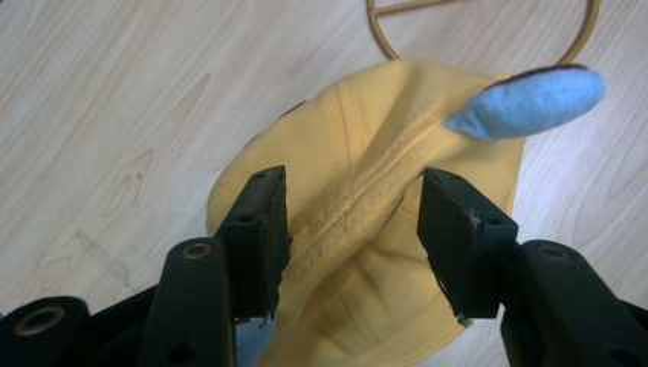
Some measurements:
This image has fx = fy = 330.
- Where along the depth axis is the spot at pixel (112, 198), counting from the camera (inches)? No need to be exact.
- 10 inches.
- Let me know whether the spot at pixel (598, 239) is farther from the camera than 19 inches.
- Nope.
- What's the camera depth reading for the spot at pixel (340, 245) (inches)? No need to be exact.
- 5 inches.
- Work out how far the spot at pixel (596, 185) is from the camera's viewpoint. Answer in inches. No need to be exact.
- 8 inches.
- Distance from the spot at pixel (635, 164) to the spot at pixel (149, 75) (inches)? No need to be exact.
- 14 inches.
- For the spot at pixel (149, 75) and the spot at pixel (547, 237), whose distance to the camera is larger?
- The spot at pixel (149, 75).
